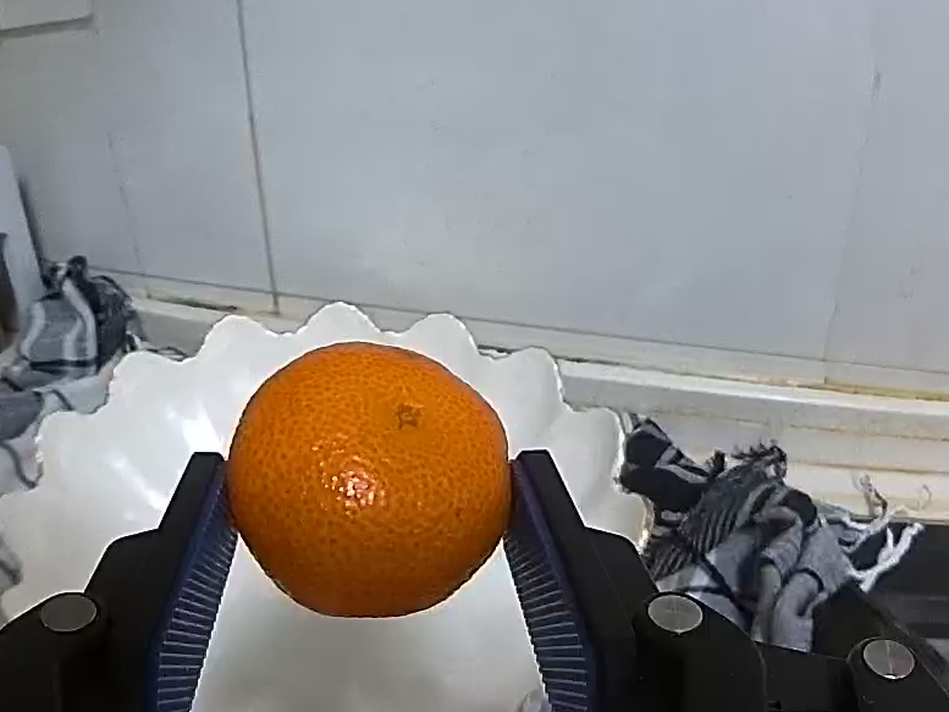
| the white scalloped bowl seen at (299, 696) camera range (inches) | 10.9 |
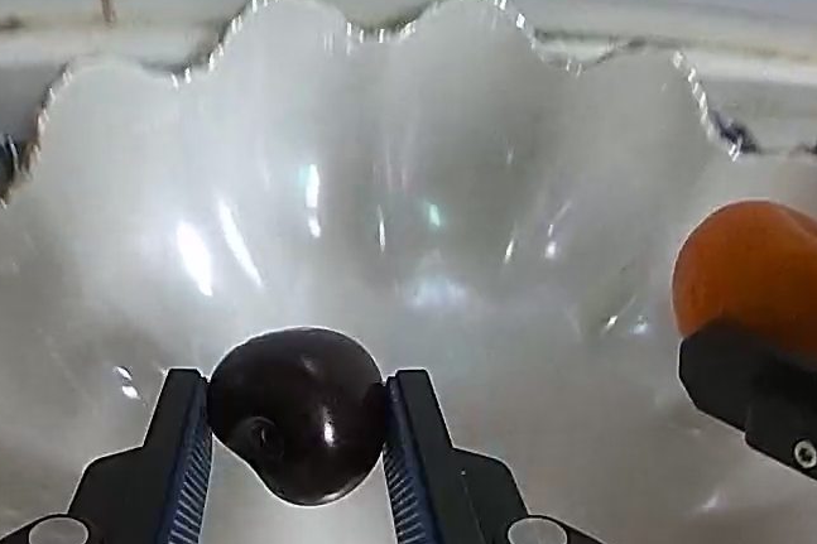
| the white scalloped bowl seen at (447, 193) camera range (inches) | 9.5 |
